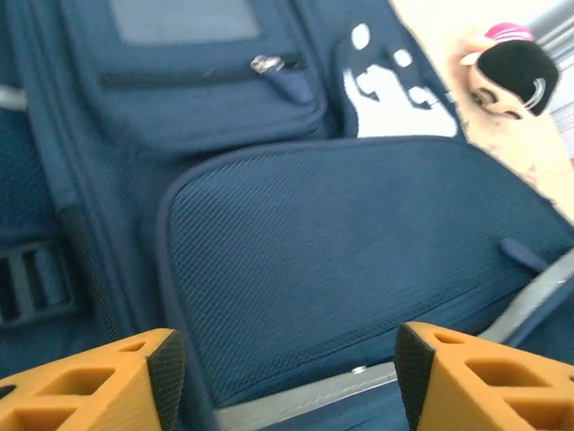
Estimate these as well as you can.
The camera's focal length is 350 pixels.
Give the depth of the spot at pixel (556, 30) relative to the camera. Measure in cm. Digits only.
70.0
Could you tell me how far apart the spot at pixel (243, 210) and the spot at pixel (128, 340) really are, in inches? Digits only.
3.4
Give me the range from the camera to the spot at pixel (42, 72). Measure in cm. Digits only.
16.2
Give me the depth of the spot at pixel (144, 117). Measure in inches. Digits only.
6.6
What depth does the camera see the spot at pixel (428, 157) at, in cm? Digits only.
21.8
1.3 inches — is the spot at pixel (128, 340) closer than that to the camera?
no
